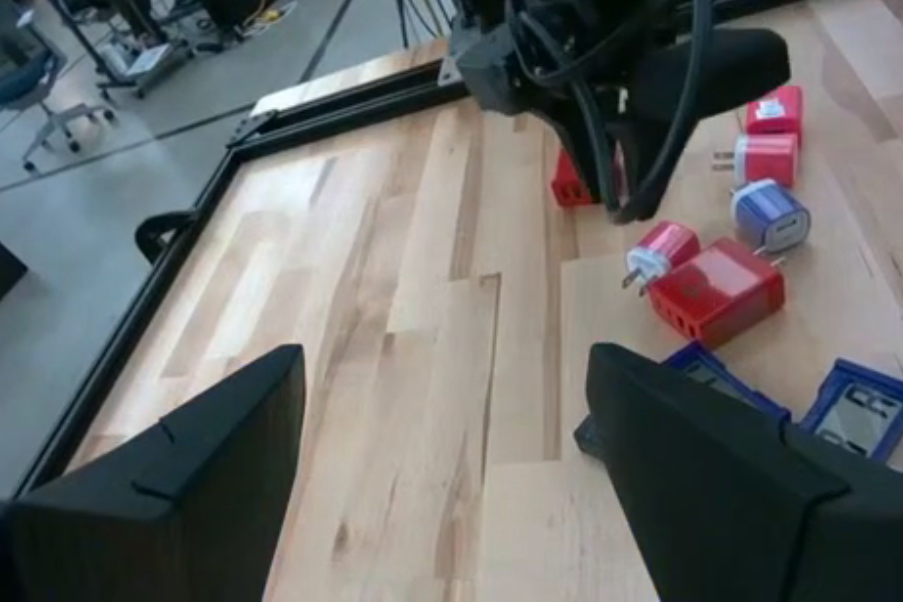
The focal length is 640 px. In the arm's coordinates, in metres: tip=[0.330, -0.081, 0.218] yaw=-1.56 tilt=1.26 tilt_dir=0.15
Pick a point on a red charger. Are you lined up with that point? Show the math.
Red charger: pixel (724, 290)
Spot straight below the gripper: below the picture
Offset right in the picture: about 0.099 m
Offset up in the picture: about 0.185 m
Picture right, in the arm's axes = (cos(yaw), sin(yaw)) = (cos(-1.56), sin(-1.56)) = (0.011, -1.000)
Picture up, in the arm's axes = (-sin(yaw), cos(yaw)) = (1.000, 0.011)
Move = offset right * picture right + offset up * picture up = 0.099 * (0.011, -1.000) + 0.185 * (1.000, 0.011) = (0.186, -0.097) m
New position = tip + move = (0.330, -0.081) + (0.186, -0.097) = (0.516, -0.178) m
Distance to move = sqrt(0.186^2 + (-0.097)^2) = 0.210 m
Lined up (within 0.02 m)? 0.210 >= 0.02, so no
